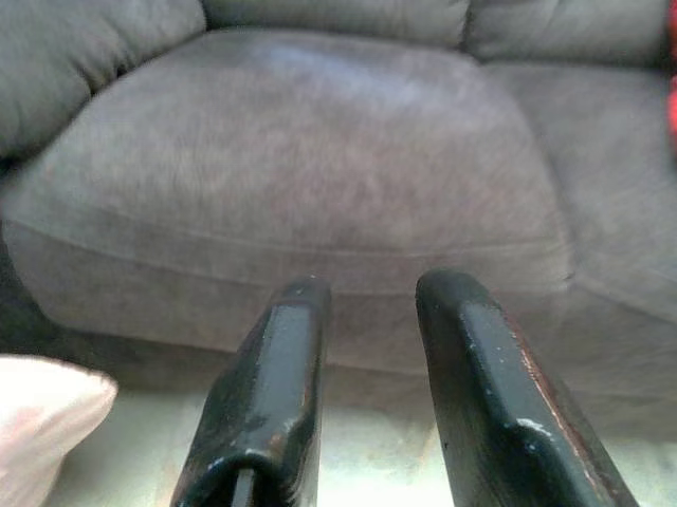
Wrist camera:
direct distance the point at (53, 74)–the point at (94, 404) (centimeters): 28.1
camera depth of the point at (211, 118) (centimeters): 39.5
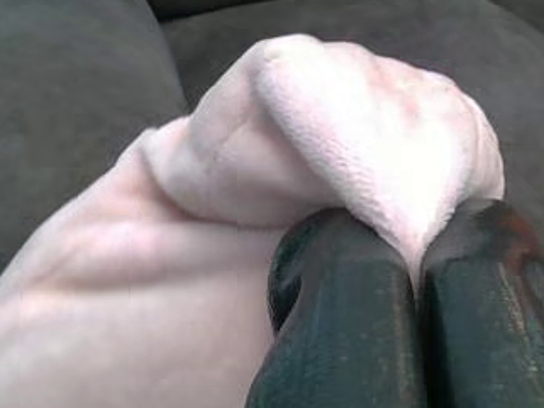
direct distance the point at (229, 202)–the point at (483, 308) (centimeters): 5.7
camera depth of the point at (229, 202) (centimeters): 11.4
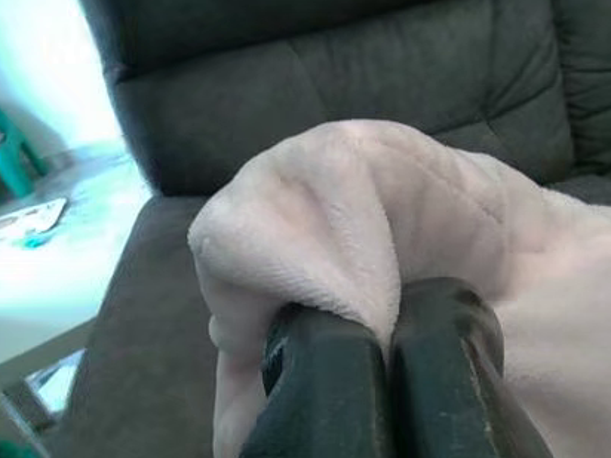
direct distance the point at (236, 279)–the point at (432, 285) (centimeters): 3.1
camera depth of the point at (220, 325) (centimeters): 10.8
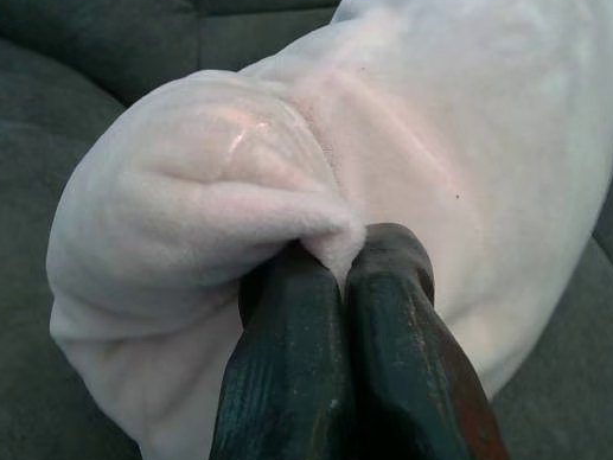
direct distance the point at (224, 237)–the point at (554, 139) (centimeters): 13.3
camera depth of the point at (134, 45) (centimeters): 49.2
